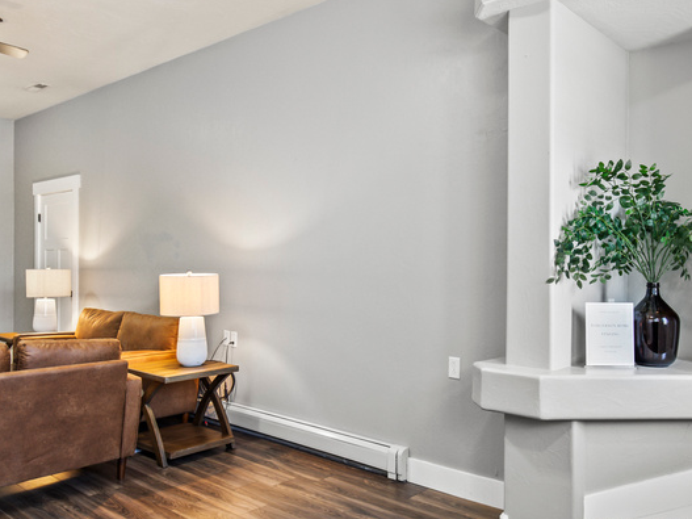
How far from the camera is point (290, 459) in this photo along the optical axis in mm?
3775

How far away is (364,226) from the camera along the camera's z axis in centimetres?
374

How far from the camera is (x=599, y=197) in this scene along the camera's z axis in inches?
104

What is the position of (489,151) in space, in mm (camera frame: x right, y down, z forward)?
(722, -528, 3161)

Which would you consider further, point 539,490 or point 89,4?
point 89,4

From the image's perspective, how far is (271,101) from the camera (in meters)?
4.41

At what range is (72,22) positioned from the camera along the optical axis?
4.56 metres

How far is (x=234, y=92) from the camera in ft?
15.5

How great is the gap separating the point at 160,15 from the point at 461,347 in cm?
300

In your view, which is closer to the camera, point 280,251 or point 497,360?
point 497,360

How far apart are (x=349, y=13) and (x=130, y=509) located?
306 centimetres

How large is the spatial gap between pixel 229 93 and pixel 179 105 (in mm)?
647

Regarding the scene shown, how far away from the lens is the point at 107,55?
17.2 feet

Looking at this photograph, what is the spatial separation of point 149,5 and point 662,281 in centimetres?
352

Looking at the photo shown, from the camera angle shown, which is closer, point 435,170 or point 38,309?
point 435,170

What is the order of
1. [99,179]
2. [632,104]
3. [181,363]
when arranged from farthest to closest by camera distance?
[99,179] > [181,363] > [632,104]

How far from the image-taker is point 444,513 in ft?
9.50

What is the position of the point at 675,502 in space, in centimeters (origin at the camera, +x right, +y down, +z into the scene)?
(132, 98, 237)

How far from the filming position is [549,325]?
242cm

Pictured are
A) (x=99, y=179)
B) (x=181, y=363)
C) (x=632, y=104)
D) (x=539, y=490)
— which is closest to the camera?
(x=539, y=490)

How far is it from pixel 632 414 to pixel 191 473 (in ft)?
7.93

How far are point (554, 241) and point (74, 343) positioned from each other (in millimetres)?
2438

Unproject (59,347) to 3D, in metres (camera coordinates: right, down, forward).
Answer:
(-1.44, 0.46, 3.21)
